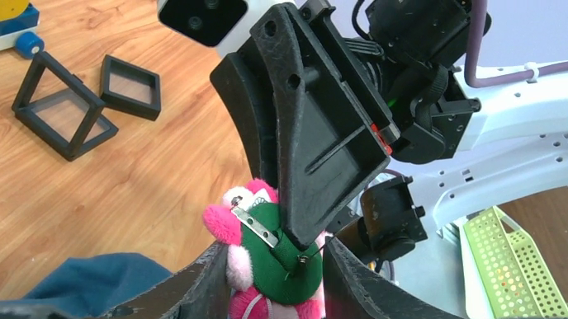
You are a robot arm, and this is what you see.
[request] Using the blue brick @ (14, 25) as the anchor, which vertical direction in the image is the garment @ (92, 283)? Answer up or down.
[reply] Down
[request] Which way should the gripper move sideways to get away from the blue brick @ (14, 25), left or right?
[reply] Right
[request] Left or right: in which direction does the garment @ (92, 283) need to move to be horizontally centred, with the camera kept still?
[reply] Right
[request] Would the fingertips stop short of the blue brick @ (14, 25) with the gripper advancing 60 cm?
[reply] No
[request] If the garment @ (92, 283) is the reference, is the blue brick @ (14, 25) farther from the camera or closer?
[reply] Farther
